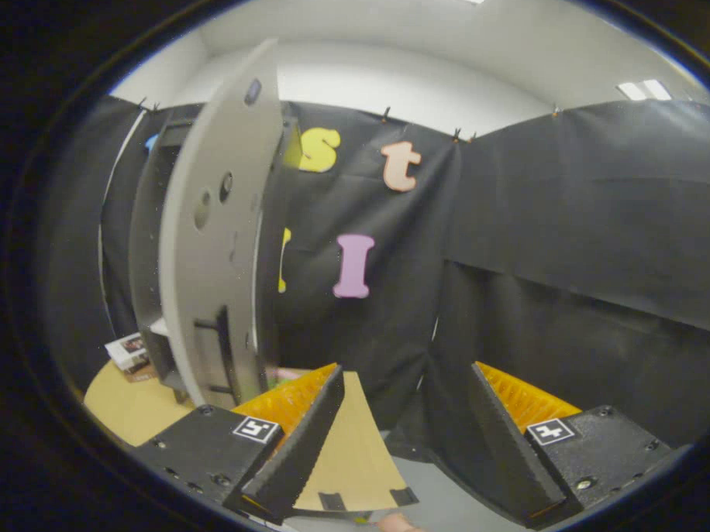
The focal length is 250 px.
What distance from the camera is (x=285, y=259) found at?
1.110m

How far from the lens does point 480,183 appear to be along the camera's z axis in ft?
3.181

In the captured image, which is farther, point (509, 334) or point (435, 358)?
point (435, 358)

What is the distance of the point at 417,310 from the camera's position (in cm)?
123.4

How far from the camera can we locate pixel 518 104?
1.313 m

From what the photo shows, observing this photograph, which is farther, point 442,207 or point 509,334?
point 442,207

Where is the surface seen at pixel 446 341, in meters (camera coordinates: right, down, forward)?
(0.429, 0.419, 1.108)

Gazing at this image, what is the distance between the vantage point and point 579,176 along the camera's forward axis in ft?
1.568

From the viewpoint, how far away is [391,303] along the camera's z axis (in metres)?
1.218

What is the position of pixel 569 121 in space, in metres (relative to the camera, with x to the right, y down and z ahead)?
(0.662, -0.583, 0.472)

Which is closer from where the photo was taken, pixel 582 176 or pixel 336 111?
pixel 582 176

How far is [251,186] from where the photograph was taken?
45.1cm

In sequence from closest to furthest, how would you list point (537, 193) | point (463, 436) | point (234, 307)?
point (234, 307) → point (537, 193) → point (463, 436)

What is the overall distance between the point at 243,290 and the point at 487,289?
837 mm

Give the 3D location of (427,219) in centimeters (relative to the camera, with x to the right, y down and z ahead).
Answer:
(34.7, -26.5, 119.0)

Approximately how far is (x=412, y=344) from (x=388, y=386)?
1.103 ft

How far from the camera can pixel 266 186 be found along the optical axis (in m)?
0.526

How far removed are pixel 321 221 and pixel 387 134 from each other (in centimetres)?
59.2

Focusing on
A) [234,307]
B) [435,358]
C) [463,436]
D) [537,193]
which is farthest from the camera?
[435,358]

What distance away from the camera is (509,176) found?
78.8 centimetres

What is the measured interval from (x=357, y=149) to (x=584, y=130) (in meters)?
0.961

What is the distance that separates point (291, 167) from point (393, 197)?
1.917 ft

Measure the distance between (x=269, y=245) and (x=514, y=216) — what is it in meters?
0.808
